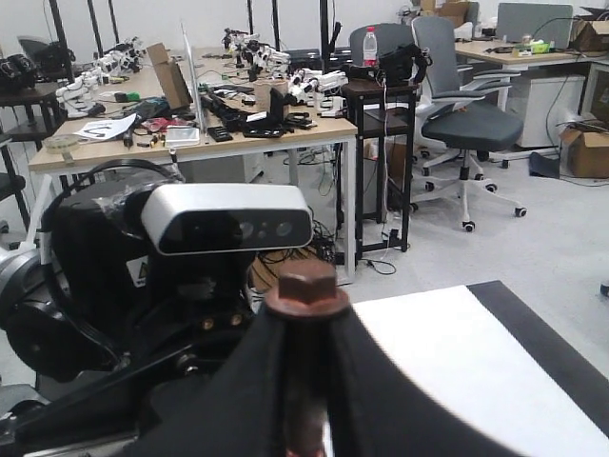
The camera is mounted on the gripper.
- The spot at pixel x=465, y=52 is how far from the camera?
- 132.6 in.
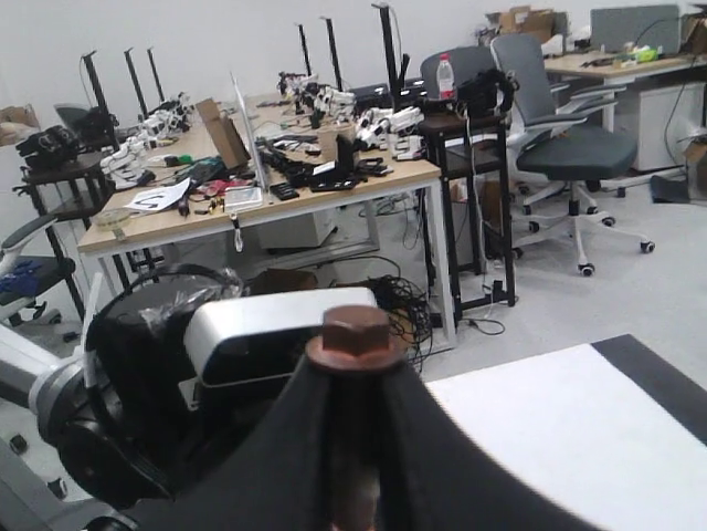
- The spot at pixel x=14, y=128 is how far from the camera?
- 153.7 in.
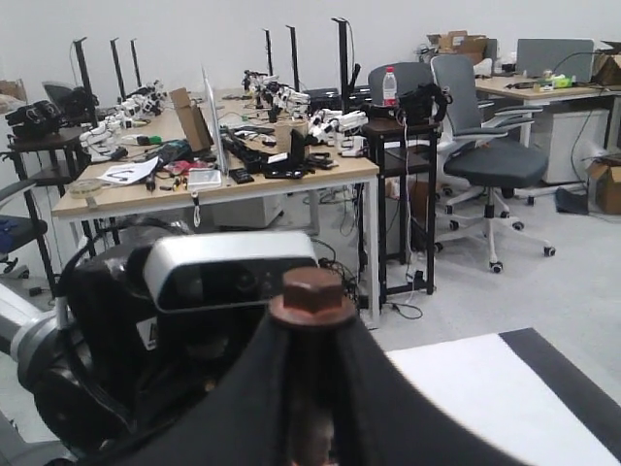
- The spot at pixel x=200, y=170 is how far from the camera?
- 75.4 in.
